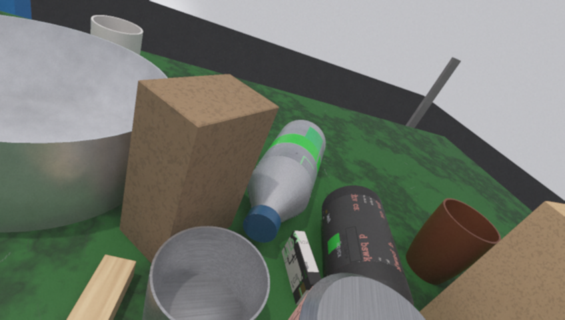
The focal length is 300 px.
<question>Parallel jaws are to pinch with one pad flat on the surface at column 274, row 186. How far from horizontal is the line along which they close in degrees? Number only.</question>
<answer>60</answer>
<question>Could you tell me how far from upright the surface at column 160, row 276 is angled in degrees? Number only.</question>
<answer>2</answer>
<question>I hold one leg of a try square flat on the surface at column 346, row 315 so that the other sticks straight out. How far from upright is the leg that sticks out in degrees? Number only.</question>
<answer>0</answer>
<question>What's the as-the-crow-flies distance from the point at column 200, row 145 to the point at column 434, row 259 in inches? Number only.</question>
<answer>10.5</answer>
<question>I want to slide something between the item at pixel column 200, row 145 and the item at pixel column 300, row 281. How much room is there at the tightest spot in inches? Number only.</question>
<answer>2.1</answer>
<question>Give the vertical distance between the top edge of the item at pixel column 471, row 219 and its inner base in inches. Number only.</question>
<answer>2.9</answer>
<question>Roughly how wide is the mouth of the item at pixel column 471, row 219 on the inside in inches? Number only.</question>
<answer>2.2</answer>
